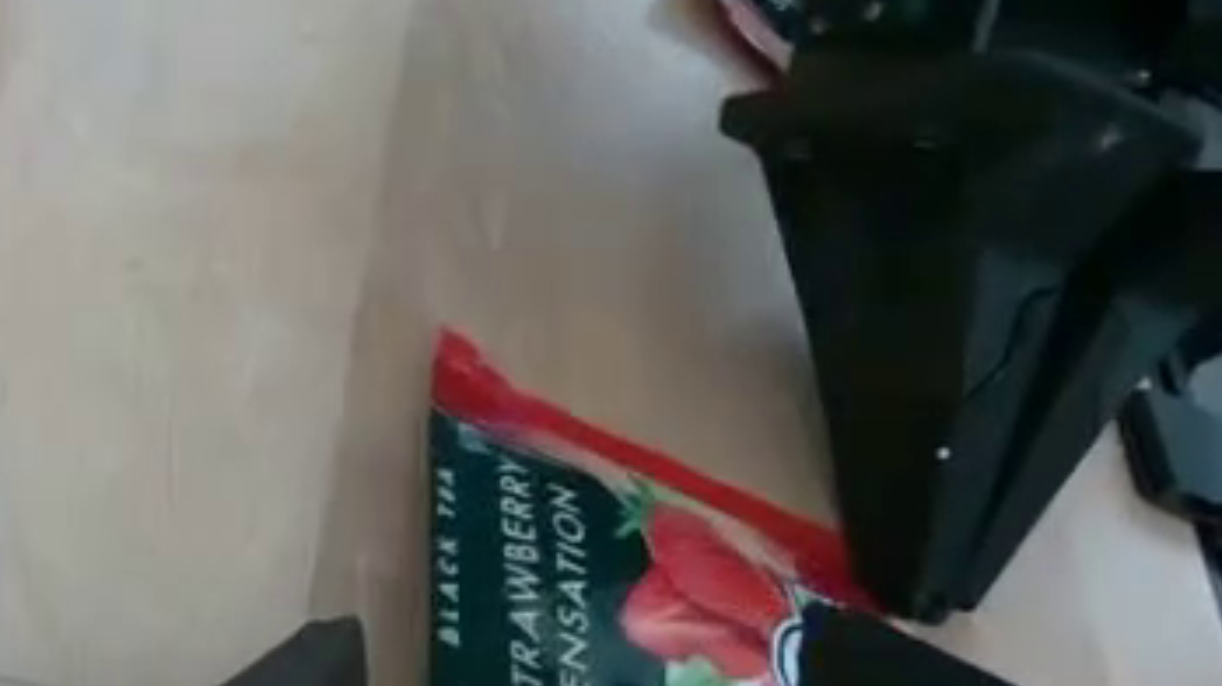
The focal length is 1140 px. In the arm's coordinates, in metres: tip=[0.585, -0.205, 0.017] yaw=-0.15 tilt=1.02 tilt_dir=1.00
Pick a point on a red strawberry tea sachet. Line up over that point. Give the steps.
Red strawberry tea sachet: pixel (603, 624)
Where the gripper would land: (546, 655)
Offset right in the picture: about 0.007 m
Offset up in the picture: about 0.005 m
Picture right, in the arm's axes = (cos(yaw), sin(yaw)) = (cos(-0.15), sin(-0.15)) = (0.989, -0.149)
Picture up, in the arm's axes = (-sin(yaw), cos(yaw)) = (0.149, 0.989)
Move = offset right * picture right + offset up * picture up = 0.007 * (0.989, -0.149) + 0.005 * (0.149, 0.989) = (0.008, 0.004) m
Target = tip + move = (0.585, -0.205) + (0.008, 0.004) = (0.593, -0.201) m
Length of the move = sqrt(0.008^2 + 0.004^2) = 0.009 m
Lined up before the move (within 0.02 m)? 0.009 < 0.02, so yes
